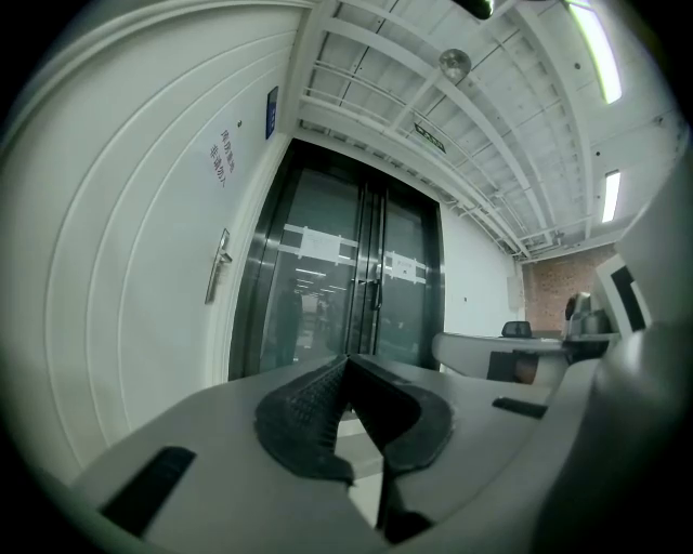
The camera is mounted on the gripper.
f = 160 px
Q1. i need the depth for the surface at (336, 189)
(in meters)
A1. 1.48 metres

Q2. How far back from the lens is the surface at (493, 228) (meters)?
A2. 2.06 metres

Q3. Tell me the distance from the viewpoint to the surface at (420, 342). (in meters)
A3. 1.54 metres

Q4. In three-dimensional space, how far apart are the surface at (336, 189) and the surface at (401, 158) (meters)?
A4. 0.76 metres

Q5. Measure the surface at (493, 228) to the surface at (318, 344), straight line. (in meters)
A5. 3.02 metres

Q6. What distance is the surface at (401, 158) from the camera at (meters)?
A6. 1.42 metres

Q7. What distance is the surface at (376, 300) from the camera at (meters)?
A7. 1.38 metres

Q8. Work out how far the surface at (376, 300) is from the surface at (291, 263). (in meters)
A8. 0.76 metres

